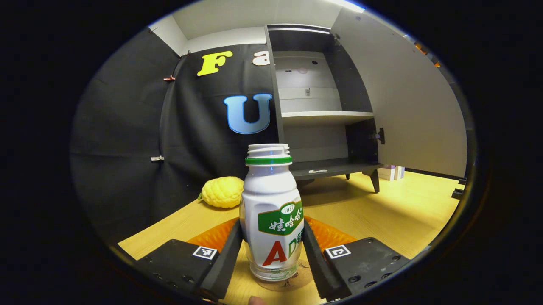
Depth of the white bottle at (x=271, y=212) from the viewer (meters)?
0.092 meters
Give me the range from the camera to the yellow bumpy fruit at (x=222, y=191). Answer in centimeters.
43.7 centimeters
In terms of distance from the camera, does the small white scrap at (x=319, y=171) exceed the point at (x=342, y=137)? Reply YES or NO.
NO
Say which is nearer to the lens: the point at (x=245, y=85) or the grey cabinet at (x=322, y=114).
the grey cabinet at (x=322, y=114)
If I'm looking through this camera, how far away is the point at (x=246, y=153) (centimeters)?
82.4 centimeters
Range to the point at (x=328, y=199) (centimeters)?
43.7 centimeters
